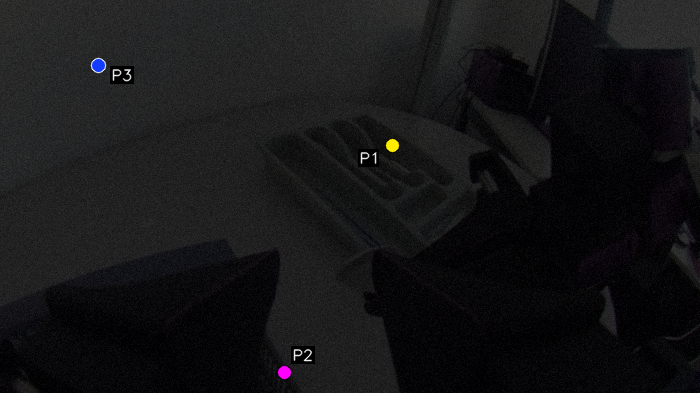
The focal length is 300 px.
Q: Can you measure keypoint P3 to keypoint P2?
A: Roughly 60.9 centimeters
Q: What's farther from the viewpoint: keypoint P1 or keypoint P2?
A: Keypoint P1
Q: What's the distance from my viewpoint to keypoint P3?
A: Roughly 38.7 centimeters
